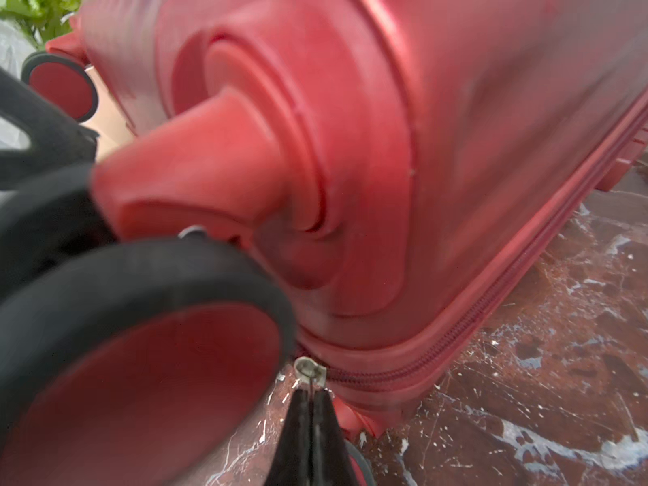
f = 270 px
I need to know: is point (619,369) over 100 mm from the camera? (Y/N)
Y
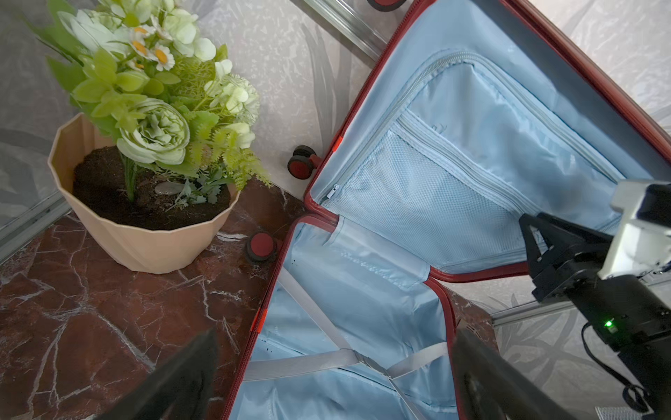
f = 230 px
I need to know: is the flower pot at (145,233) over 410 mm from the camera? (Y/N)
N
